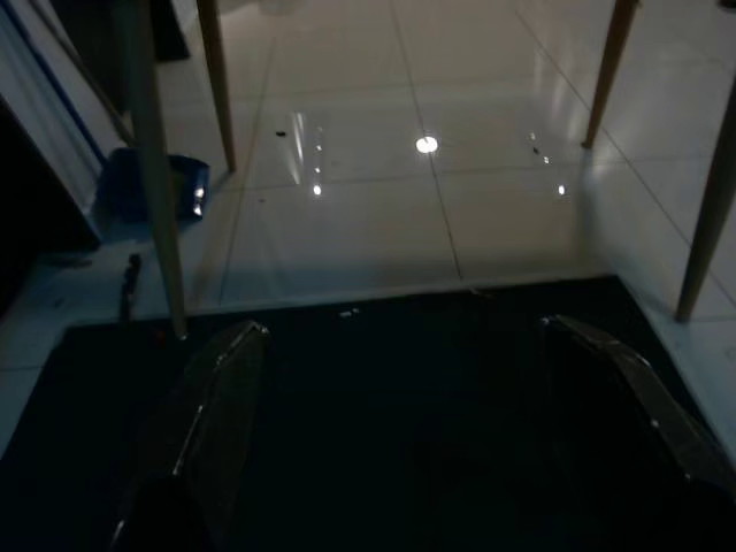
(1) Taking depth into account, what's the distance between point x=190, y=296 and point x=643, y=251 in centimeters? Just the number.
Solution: 106.7
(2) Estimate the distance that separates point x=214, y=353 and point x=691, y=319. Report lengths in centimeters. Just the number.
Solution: 113.1
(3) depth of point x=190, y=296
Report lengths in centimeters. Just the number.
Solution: 109.1
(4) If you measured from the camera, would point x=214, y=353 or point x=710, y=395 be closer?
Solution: point x=214, y=353
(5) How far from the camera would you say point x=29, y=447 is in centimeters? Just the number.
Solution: 87.8
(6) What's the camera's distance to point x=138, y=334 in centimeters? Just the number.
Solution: 102.7
